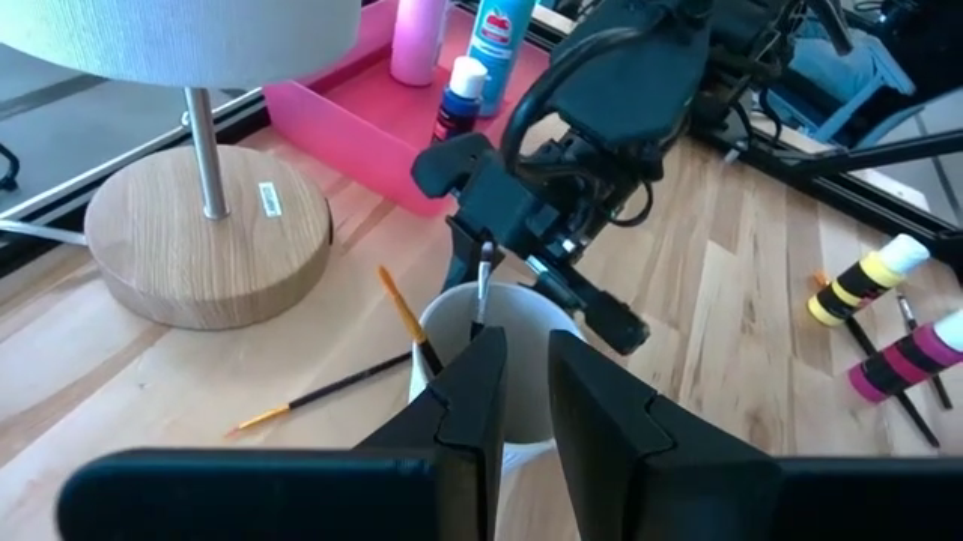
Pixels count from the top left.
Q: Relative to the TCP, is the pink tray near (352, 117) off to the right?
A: no
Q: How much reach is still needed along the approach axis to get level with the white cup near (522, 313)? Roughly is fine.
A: 5 inches
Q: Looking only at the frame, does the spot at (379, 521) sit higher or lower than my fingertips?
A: lower
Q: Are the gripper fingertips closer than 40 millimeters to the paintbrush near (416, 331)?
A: no
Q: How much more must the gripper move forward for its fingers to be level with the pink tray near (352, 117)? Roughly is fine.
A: 11 inches
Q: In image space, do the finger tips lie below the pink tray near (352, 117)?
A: yes
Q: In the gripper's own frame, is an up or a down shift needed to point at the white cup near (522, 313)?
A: down
